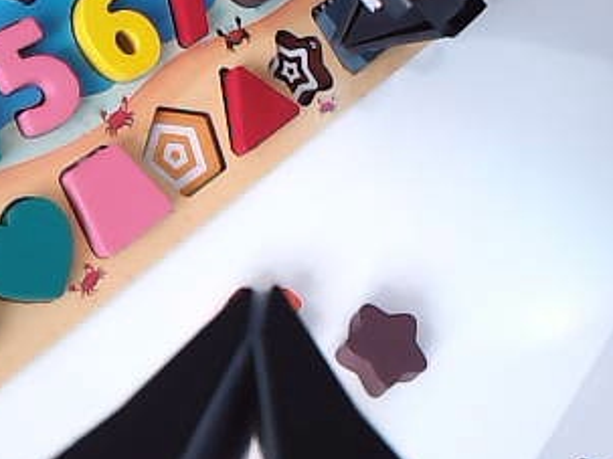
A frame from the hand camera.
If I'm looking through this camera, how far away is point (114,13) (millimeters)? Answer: About 361 mm
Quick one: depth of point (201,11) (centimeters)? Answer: About 38.9 cm
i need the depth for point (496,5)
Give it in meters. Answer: About 0.530 m
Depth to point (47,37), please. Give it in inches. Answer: About 13.5 in
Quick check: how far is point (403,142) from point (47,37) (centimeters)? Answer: About 18.0 cm
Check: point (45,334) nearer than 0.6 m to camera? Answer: Yep
